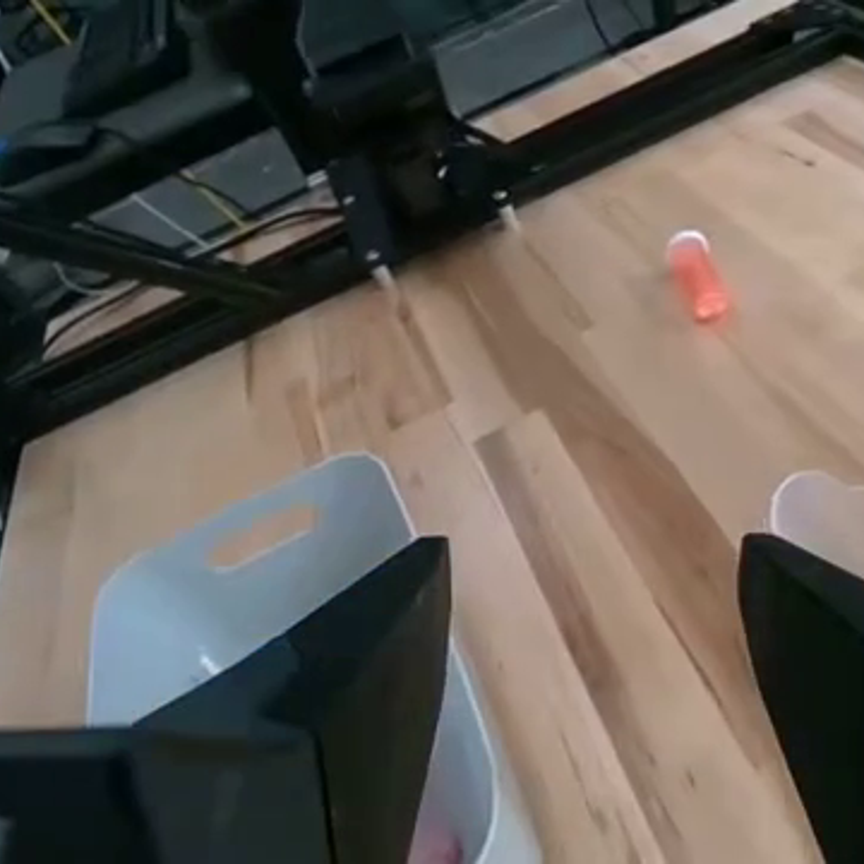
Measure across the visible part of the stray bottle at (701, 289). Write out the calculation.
Physical size ≈ 5.9 cm
Edges: (679, 232), (714, 321)
Size in pixels = √((714 - 679)² + (321 - 232)²) = 96 px
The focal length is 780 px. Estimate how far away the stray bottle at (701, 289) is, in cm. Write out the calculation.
Distance from the camera = focal length · physical size / size in pixels = 780 · 5.9 / 96 = 47.9 cm
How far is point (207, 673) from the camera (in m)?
0.376
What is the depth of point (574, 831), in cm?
29.0
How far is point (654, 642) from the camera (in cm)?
33.3
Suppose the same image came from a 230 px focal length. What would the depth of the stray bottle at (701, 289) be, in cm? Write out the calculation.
Distance from the camera = focal length · physical size / size in pixels = 230 · 5.9 / 96 = 14.1 cm
